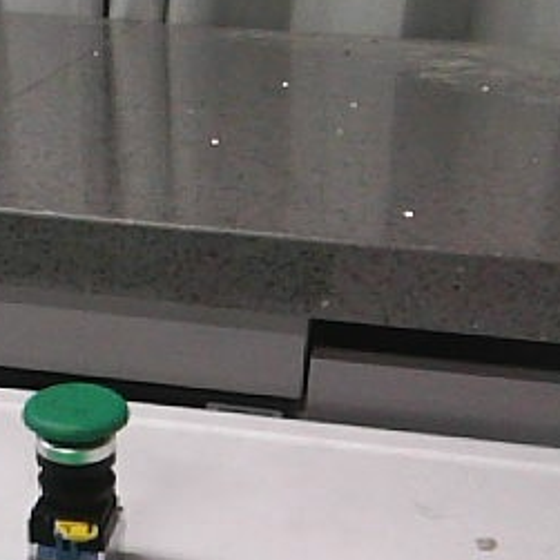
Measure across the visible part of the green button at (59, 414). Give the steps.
Physical size ≈ 3.7 cm
Edges: (23, 414), (128, 414)
Apparent size = 128 - 23 = 105 px
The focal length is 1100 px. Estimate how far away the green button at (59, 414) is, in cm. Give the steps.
Distance from the camera = focal length × physical size / apparent size = 1100 × 3.7 / 105 = 38.8 cm
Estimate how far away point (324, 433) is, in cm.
54.2
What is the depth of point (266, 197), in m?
0.559
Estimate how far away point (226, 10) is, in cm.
107.0
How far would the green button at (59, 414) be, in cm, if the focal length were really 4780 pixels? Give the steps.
Distance from the camera = focal length × physical size / apparent size = 4780 × 3.7 / 105 = 168.4 cm
